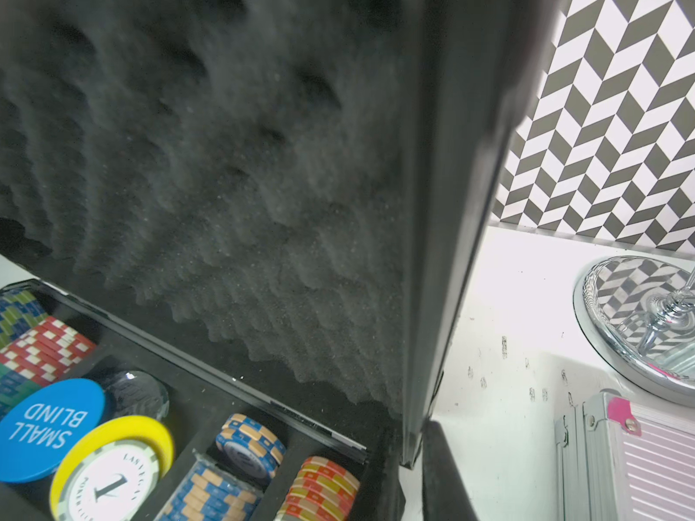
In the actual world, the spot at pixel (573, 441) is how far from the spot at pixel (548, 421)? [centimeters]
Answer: That's roughly 2.6 cm.
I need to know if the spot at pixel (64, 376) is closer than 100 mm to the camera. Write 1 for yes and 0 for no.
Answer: 0
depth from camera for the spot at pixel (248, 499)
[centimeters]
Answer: 14.7 cm, roughly.
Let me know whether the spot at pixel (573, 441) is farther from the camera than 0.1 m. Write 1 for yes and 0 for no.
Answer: 1
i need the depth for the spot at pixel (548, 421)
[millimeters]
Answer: I'd say 208 mm.
